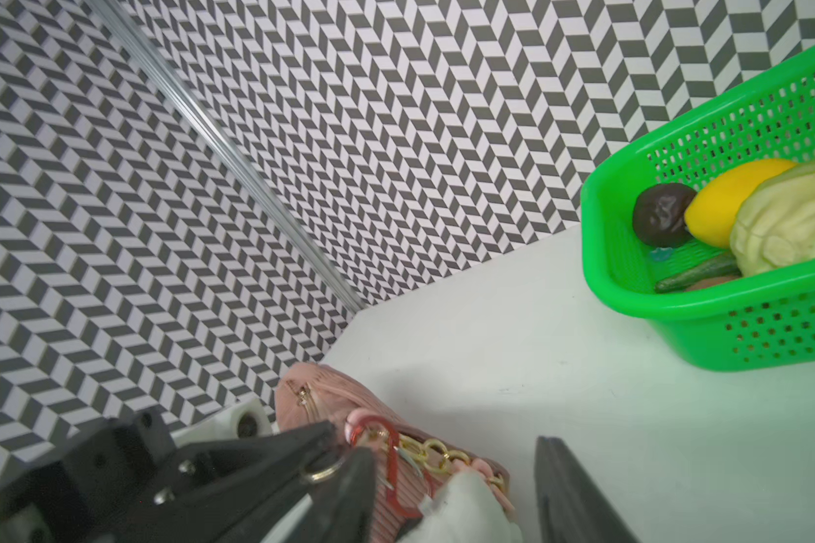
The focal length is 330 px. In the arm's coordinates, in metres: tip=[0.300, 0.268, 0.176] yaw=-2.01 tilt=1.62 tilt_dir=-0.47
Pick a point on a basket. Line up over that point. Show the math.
Basket: pixel (798, 313)
Going straight down, the gripper lands: below the picture
Error right in the picture ≈ 0.161 m
Error up in the picture ≈ 0.086 m
Picture right, in the arm's axes = (cos(yaw), sin(yaw)) = (cos(-2.01), sin(-2.01)) = (-0.425, -0.905)
Picture up, in the arm's axes = (-sin(yaw), cos(yaw)) = (0.905, -0.425)
Move = error right × picture right + error up × picture up = 0.161 × (-0.425, -0.905) + 0.086 × (0.905, -0.425) = (0.009, -0.182) m
New position = tip + move = (0.300, 0.268) + (0.009, -0.182) = (0.309, 0.086) m
Length of the move = √(0.009² + (-0.182)²) = 0.182 m
Lined up before the move (within 0.02 m)? 0.182 ≥ 0.02, so no
